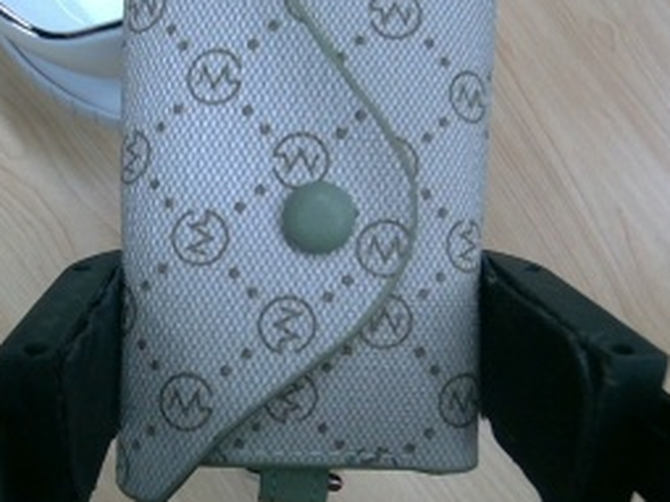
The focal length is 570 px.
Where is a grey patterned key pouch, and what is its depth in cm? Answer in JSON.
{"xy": [308, 40], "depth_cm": 8.4}
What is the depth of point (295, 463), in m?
0.086
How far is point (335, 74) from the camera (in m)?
0.084
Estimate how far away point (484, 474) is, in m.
0.268
